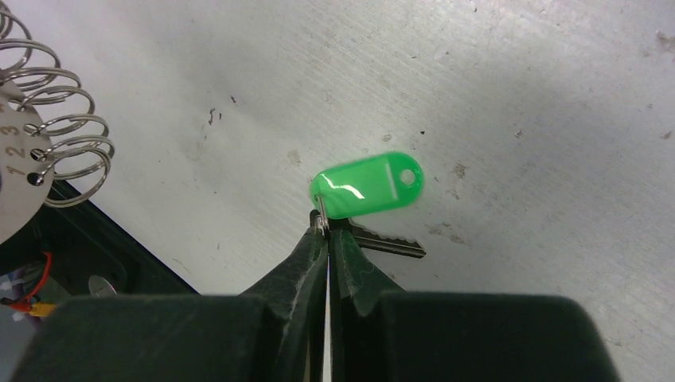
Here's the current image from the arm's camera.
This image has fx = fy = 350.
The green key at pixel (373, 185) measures 0.9 inches across.
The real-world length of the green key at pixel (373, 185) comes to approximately 2.0 inches.
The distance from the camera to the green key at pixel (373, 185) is 5.6 inches.
